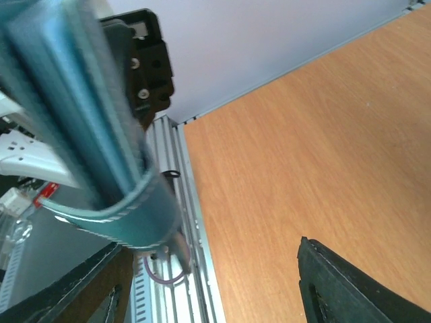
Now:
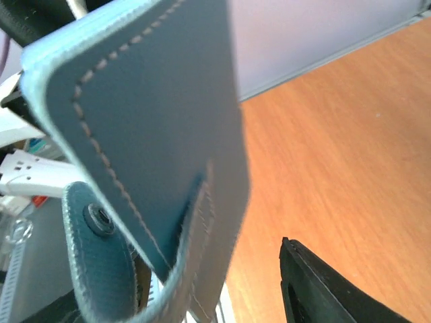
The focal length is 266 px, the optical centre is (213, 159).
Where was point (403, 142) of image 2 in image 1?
[393, 128]
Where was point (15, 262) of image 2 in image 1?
[14, 261]
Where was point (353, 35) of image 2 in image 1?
[344, 30]
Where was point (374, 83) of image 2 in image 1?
[364, 74]
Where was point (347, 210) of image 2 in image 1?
[337, 197]
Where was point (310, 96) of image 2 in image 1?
[301, 90]
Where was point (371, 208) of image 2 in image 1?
[361, 194]
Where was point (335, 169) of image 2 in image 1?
[325, 158]
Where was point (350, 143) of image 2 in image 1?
[340, 133]
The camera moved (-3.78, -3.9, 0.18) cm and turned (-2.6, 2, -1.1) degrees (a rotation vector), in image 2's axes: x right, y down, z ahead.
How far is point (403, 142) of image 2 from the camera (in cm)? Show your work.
Match in image 1: (393, 128)
Lens distortion: small
Corrected for the turn = (393, 128) rotated by (2.6, -2, 1.1) degrees = (381, 120)
Disparity in x = 381 − 403 = -22 px
Pixels from centre = 381 − 213 = 168 px
Depth = (focal length × move right − pixels from centre × move ahead) / disparity = (266 × (-3.78) − 168 × 0.18) / (-22) = (-1005.48 − 30.24) / (-22) = -1035.72 / (-22) = 47.1 cm
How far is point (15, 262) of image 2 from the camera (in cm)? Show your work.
Match in image 1: (14, 261)
Lens distortion: small
Corrected for the turn = (14, 261) rotated by (2.6, -2, 1.1) degrees = (1, 246)
Disparity in y = 246 − 262 = -16 px
Pixels from centre = 246 − 159 = 87 px
Depth = (focal length × move down − pixels from centre × move ahead) / disparity = (266 × (-3.9) − 87 × 0.18) / (-16) = (-1037.4 − 15.66) / (-16) = -1053.06 / (-16) = 65.8 cm
